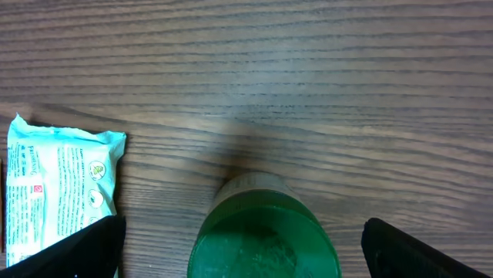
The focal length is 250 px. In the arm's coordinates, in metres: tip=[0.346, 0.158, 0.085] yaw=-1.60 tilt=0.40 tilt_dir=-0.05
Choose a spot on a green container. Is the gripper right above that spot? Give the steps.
Green container: at (263, 239)
Going straight down, the gripper lands at: (243, 229)
Gap right in the image ≈ 0.007 m
Gap up in the image ≈ -0.004 m
Image right, in the arm's axes = (cos(yaw), sin(yaw)) = (cos(-1.60), sin(-1.60)) = (-0.029, -1.000)
Image up, in the arm's axes = (-sin(yaw), cos(yaw)) = (1.000, -0.029)
Move = gap right · image right + gap up · image up = 0.007 · (-0.029, -1.000) + (-0.004) · (1.000, -0.029) = (-0.004, -0.007) m
Goal = tip + move = (0.346, 0.158) + (-0.004, -0.007) = (0.342, 0.151) m
Distance to move = √((-0.004)² + (-0.007)²) = 0.008 m
Lined up (within 0.02 m)? 0.008 < 0.02, so yes
